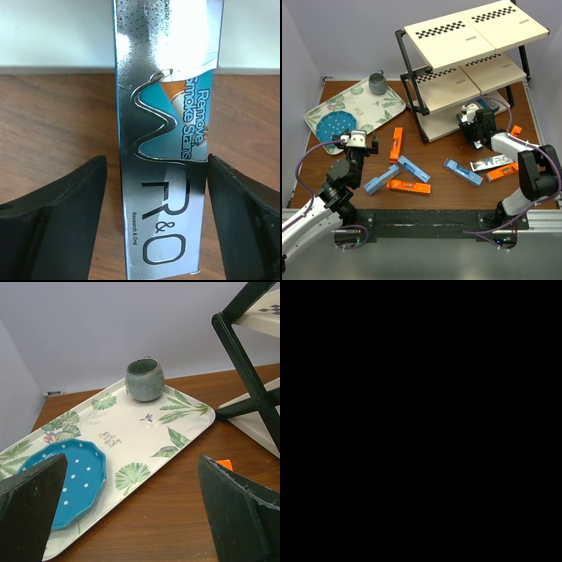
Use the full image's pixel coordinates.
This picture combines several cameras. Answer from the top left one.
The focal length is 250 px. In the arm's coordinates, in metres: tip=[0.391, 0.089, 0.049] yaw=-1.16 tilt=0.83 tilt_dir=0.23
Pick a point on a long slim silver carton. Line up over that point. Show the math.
Long slim silver carton: pixel (166, 133)
Where the gripper would land: (155, 160)
Error right in the picture ≈ 0.001 m
Error up in the picture ≈ 0.017 m
Picture right, in the arm's axes = (cos(yaw), sin(yaw)) = (cos(-1.16), sin(-1.16)) = (0.399, -0.917)
Picture up, in the arm's axes = (-sin(yaw), cos(yaw)) = (0.917, 0.399)
Move = error right · picture right + error up · picture up = 0.001 · (0.399, -0.917) + 0.017 · (0.917, 0.399) = (0.016, 0.006) m
Target = tip + move = (0.391, 0.089) + (0.016, 0.006) = (0.407, 0.095) m
Length of the move = √(0.016² + 0.006²) = 0.017 m
Lined up to begin with (within 0.02 m)? 0.017 < 0.02, so yes
